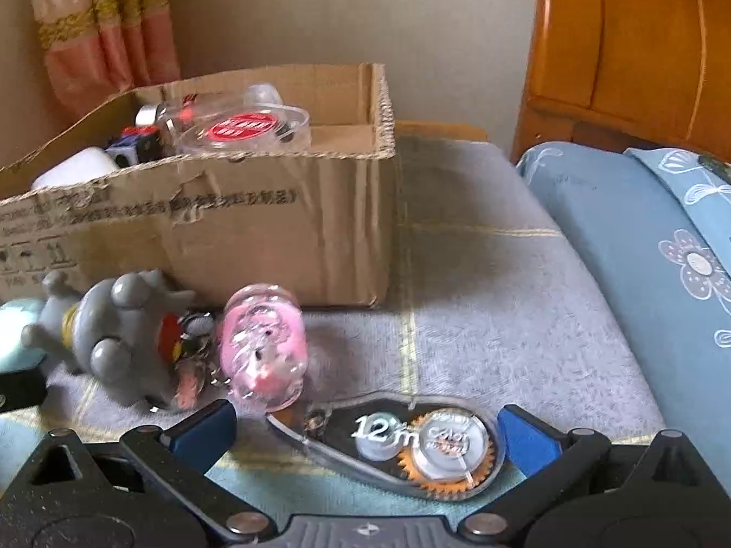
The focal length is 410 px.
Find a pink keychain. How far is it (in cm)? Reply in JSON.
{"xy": [262, 347], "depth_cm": 14.3}
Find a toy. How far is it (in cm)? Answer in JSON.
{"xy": [117, 333], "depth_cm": 13.3}
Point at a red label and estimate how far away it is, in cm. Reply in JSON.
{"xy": [250, 124], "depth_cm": 21.9}
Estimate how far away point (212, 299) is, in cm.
17.9
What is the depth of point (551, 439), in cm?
9.6
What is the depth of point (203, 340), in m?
0.165
